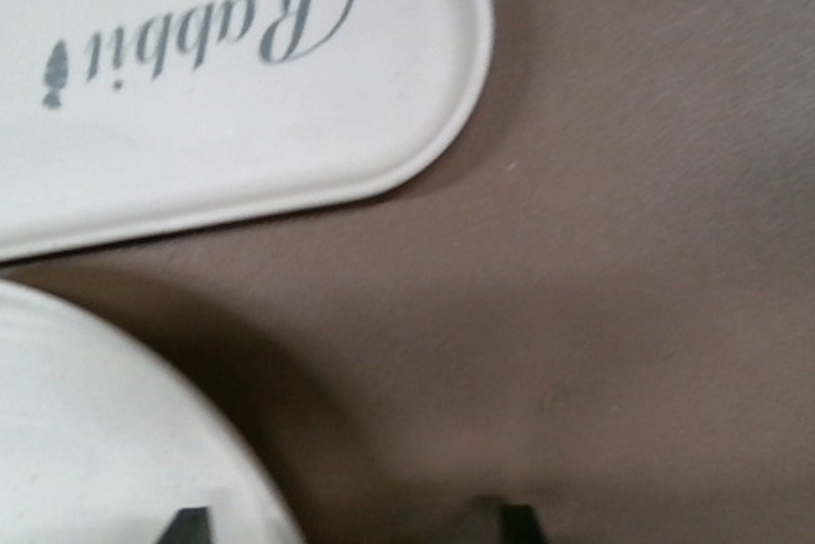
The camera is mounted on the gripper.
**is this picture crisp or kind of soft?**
it's kind of soft and a bit blurry.

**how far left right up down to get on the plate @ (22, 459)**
Left: 8.4 centimetres, up: 1.5 centimetres

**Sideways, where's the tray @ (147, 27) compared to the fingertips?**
Left: 5.0 centimetres

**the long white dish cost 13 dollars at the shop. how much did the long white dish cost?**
it cost 13 dollars.

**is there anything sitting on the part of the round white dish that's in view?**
no, the part of it you can see looks empty.

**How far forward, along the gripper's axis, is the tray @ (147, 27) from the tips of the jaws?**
1.5 centimetres

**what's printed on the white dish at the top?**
it has the word "rabbit" in grey fancy lettering, which looks upside down from here.

